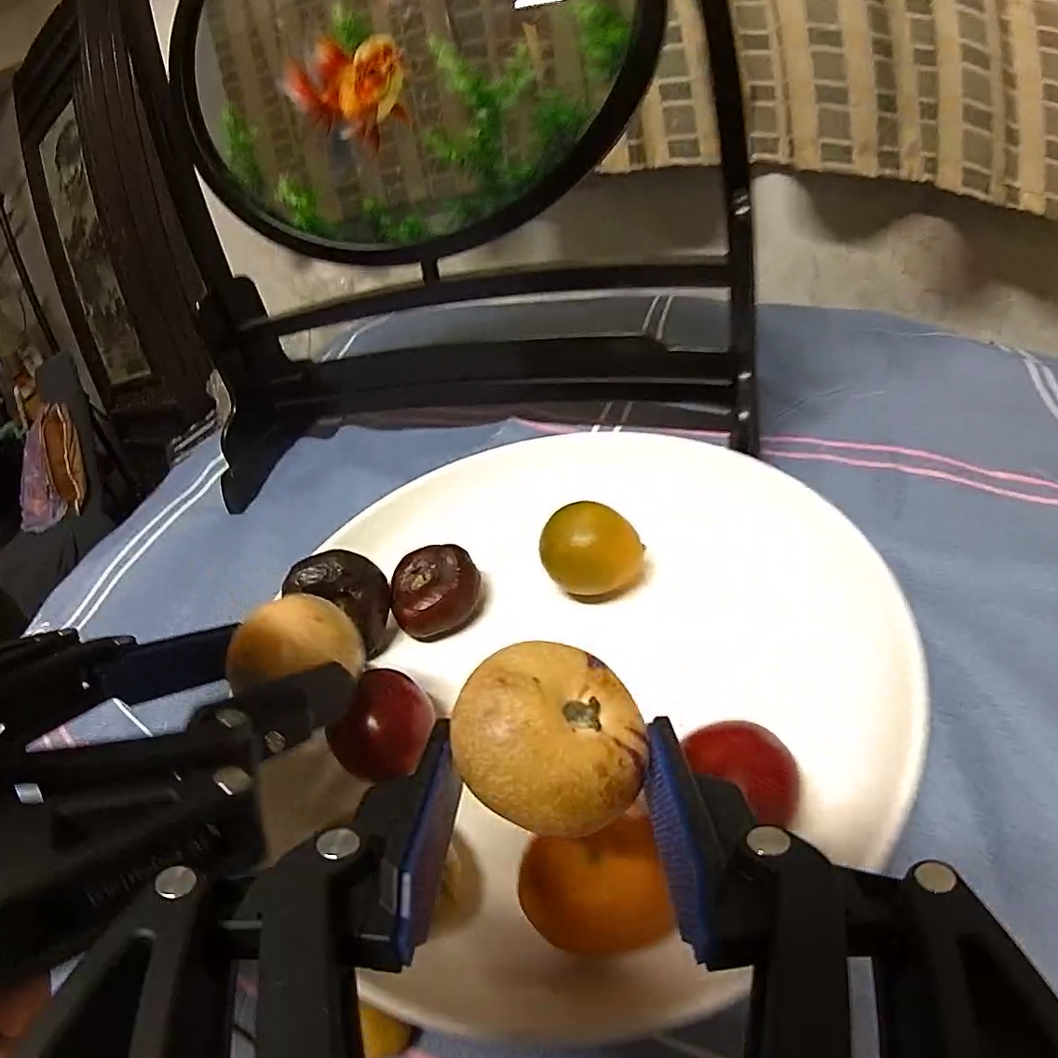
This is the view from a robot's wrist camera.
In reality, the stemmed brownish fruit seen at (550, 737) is 4.0 centimetres wide.
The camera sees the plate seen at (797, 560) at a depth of 21.2 centimetres.
